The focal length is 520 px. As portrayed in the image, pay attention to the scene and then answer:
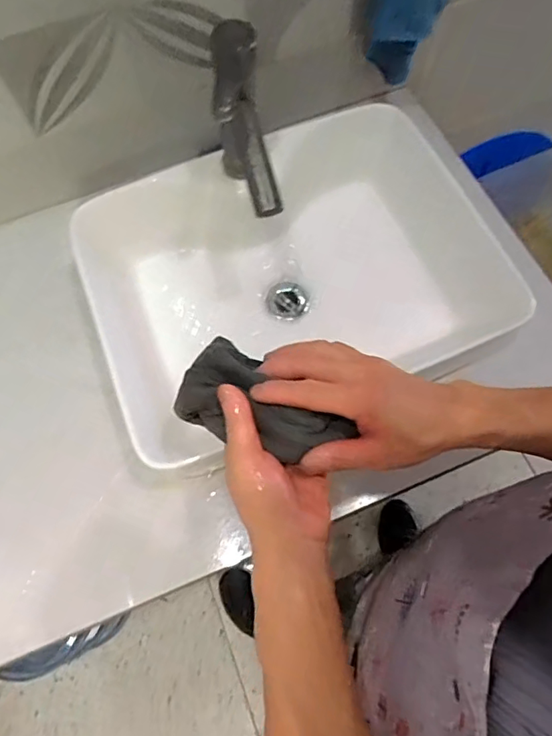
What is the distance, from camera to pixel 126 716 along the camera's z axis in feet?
4.191

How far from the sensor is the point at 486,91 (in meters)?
1.061

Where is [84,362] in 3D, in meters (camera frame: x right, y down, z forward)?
(-0.269, -0.010, 0.714)

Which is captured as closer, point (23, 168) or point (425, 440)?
point (425, 440)

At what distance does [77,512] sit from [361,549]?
0.809 metres

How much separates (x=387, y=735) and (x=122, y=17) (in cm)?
72.2

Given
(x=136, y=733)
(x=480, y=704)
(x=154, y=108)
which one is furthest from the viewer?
(x=136, y=733)

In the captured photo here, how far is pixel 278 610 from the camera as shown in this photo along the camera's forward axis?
0.378 metres

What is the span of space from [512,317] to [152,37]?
0.556 metres

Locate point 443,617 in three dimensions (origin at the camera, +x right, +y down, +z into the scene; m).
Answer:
(0.096, 0.141, 0.316)

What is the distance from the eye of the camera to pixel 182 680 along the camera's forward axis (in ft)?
4.260

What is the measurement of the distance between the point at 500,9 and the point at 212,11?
0.556 m

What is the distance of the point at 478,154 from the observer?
1.154 m

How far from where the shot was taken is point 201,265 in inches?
27.51

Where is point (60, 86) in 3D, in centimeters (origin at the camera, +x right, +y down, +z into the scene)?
(-27.4, -35.9, 61.2)

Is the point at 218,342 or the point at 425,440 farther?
the point at 218,342

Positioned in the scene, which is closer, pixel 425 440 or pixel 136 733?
pixel 425 440

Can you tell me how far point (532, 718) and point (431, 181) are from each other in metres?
0.583

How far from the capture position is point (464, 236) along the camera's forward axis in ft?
2.165

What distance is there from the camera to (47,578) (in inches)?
25.51

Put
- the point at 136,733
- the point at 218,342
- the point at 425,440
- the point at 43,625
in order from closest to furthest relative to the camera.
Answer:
the point at 425,440 → the point at 218,342 → the point at 43,625 → the point at 136,733

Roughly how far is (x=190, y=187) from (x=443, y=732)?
58.0cm

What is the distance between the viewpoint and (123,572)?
0.662 meters
